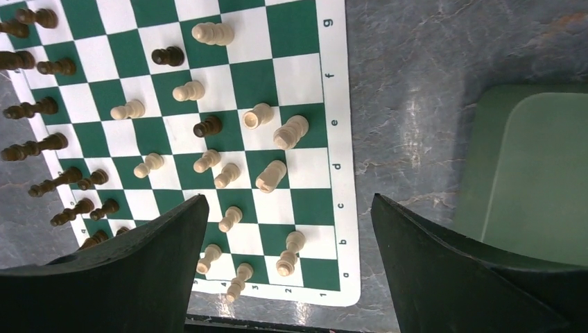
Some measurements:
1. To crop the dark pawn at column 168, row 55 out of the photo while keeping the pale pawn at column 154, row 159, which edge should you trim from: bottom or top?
top
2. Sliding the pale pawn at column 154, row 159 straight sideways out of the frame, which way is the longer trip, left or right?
right
